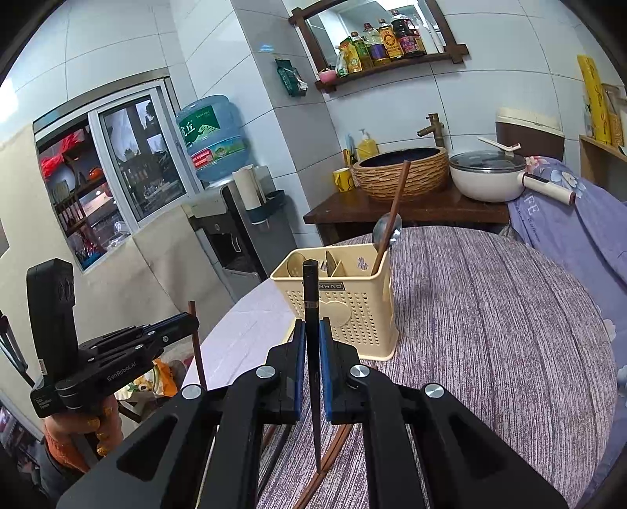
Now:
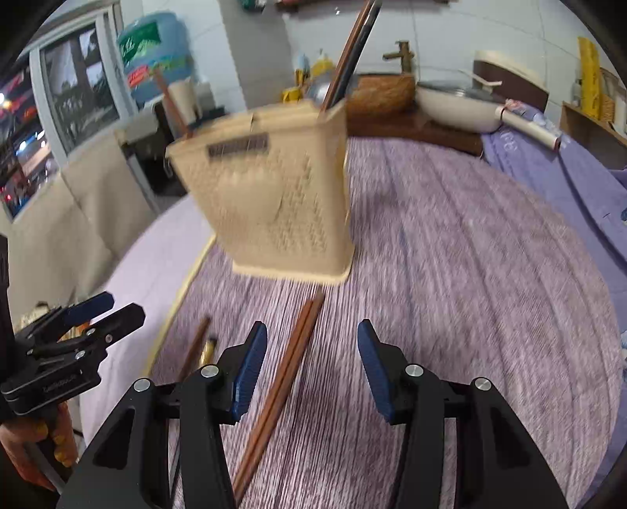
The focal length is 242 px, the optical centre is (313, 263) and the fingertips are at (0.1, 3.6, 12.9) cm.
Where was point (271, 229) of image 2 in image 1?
[343, 330]
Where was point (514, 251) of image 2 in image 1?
[518, 323]
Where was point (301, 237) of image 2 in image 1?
[362, 335]
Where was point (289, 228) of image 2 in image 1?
[354, 330]
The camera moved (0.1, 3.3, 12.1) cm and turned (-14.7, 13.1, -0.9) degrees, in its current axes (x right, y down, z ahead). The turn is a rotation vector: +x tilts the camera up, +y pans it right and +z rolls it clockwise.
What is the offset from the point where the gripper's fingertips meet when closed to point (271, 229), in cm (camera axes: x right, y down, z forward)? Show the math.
Same point in image 1: (343, 330)
Lens distortion: too large to triangulate
Depth by eye ≈ 20.1 cm
Right of the camera = (x − centre x) × depth ÷ focal length = (271 − 313) × 20.1 ÷ 242 = -3.5 cm
Down from the camera = (y − centre y) × depth ÷ focal length = (229 − 263) × 20.1 ÷ 242 = -2.8 cm
Offset = (right, down, depth) − fingertips = (-3.5, -2.8, 20.1) − (0.1, 3.6, 12.9) = (-3.6, -6.4, 7.2) cm
Would the fingertips close on that exact spot? no
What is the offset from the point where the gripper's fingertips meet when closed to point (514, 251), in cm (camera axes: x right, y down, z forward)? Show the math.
Same point in image 1: (518, 323)
Lens distortion: too large to triangulate
Depth by eye ≈ 21.3 cm
Right of the camera ≈ 24.0 cm
Down from the camera ≈ -1.5 cm
Offset = (right, down, depth) − fingertips = (24.0, -1.5, 21.3) − (0.1, 3.6, 12.9) = (23.9, -5.1, 8.4) cm
Would the fingertips close on that exact spot? no
